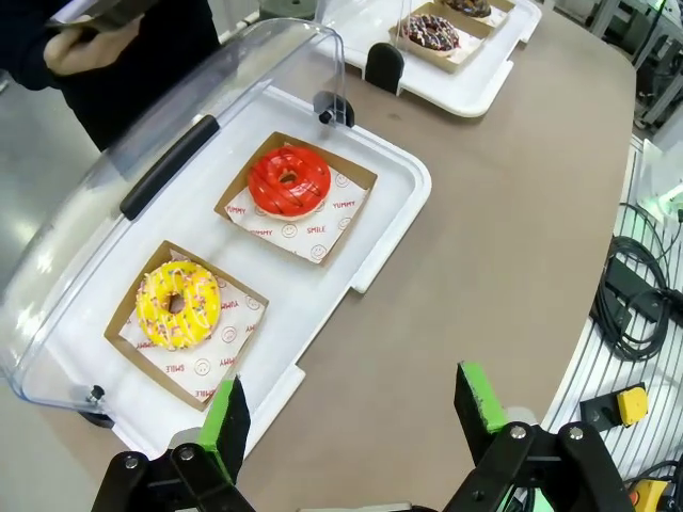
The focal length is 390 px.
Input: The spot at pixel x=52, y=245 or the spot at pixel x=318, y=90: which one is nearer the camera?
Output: The spot at pixel x=52, y=245
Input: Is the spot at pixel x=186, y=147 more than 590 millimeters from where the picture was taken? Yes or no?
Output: No
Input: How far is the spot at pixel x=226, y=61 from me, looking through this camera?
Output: 310 millimeters
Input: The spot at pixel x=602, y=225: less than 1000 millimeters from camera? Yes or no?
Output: Yes
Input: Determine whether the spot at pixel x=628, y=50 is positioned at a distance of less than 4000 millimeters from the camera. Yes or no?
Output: Yes
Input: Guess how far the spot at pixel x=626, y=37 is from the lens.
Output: 1759 millimeters
